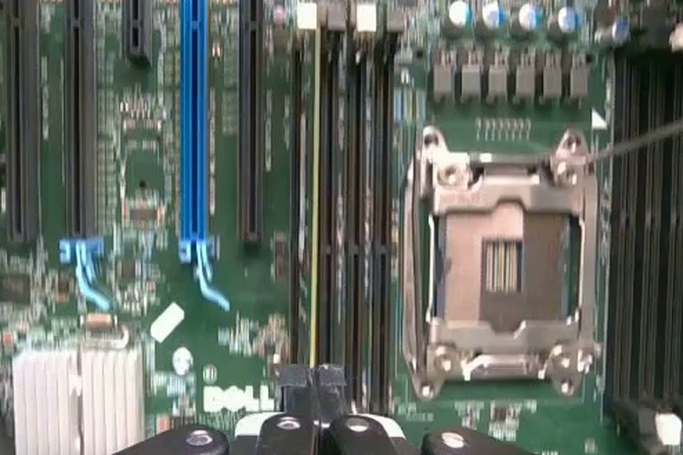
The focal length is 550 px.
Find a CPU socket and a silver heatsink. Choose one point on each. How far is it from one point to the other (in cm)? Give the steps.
CPU socket: pixel (509, 235), depth ≈ 20.6 cm
Silver heatsink: pixel (78, 398), depth ≈ 19.5 cm
Offset in the image plane ≈ 17.0 cm
Depth offset = 20.6 − 19.5 = 1.1 cm
Straight-line distance = √(offset in the image plane² + depth offset²) = √(17.0² + 1.1²) = 17.0 cm
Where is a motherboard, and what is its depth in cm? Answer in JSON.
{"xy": [309, 119], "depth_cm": 20.0}
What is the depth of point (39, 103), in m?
0.196
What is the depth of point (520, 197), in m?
0.203
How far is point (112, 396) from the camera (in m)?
0.196
